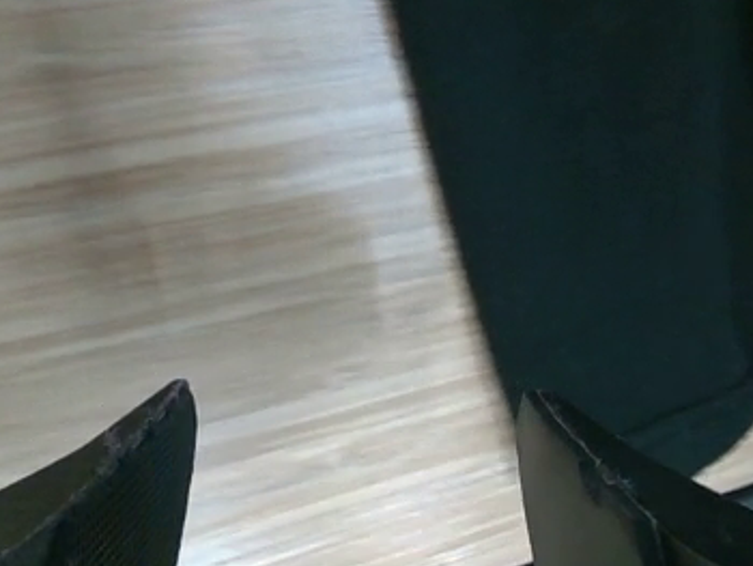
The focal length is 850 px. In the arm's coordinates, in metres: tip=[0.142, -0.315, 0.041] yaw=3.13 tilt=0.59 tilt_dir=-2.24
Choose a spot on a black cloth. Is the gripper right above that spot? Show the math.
Black cloth: pixel (711, 121)
Spot straight below the gripper: (306, 340)
Gap right in the picture ≈ 0.094 m
Gap up in the picture ≈ 0.039 m
Picture right, in the arm's axes = (cos(yaw), sin(yaw)) = (cos(3.13), sin(3.13)) = (-1.000, 0.012)
Picture up, in the arm's axes = (-sin(yaw), cos(yaw)) = (-0.012, -1.000)
Move = gap right × picture right + gap up × picture up = 0.094 × (-1.000, 0.012) + 0.039 × (-0.012, -1.000) = (-0.094, -0.038) m
Target = tip + move = (0.142, -0.315) + (-0.094, -0.038) = (0.048, -0.353) m
Length of the move = √((-0.094)² + (-0.038)²) = 0.101 m
Lined up (within 0.02 m)? 0.101 ≥ 0.02, so no
